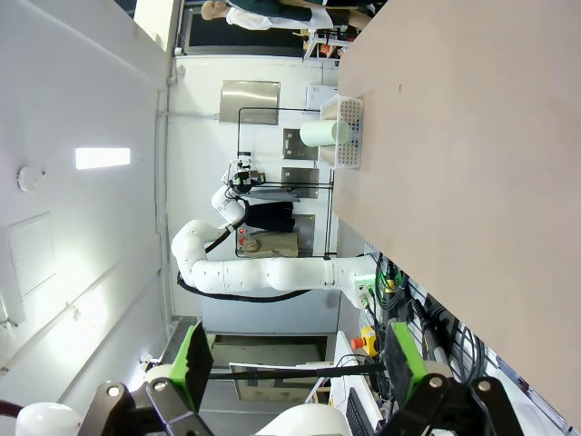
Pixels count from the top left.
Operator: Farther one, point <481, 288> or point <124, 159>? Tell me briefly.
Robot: Point <124, 159>.
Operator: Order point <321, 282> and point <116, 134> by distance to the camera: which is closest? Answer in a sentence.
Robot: The closer one is point <321, 282>.
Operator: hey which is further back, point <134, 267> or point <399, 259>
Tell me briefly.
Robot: point <134, 267>
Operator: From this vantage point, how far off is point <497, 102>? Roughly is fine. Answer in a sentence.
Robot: Its depth is about 13 inches.
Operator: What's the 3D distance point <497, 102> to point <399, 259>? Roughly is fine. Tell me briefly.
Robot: Close to 15 inches.
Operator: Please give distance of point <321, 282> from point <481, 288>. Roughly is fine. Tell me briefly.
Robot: Somewhere around 29 inches.
